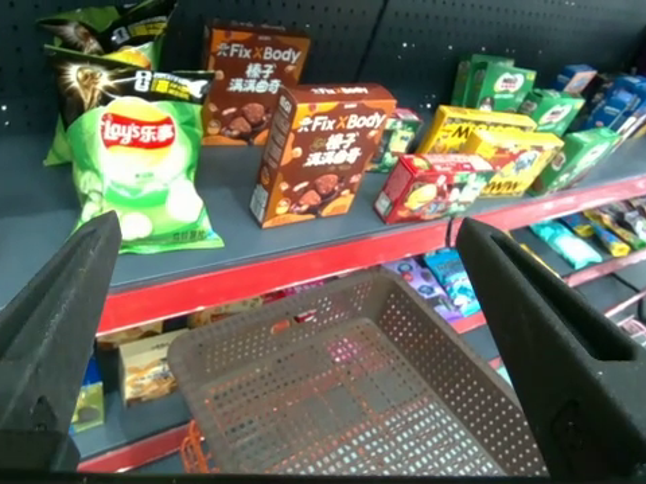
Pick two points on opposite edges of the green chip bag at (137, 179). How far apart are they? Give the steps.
Real size: about 19.4 cm
Endpoints: (131, 68), (141, 253)
Size in the image = sqrt((141 - 131)^2 + (253 - 68)^2) = 185 px
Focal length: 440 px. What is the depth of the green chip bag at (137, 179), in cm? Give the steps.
Distance = focal length * real size / size in the image = 440 * 19.4 / 185 = 46.1 cm
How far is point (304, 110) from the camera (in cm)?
44.7
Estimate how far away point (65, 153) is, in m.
0.547
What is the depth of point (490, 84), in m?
0.843
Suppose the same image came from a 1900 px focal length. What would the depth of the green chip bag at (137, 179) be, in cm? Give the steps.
Distance = focal length * real size / size in the image = 1900 * 19.4 / 185 = 199.2 cm
